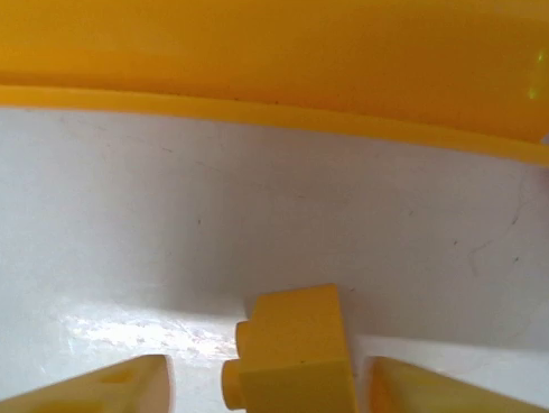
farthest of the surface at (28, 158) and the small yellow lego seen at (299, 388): the surface at (28, 158)
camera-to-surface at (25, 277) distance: 4.3 inches
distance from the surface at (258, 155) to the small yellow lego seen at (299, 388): 1.9 inches
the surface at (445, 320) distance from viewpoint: 4.1 inches
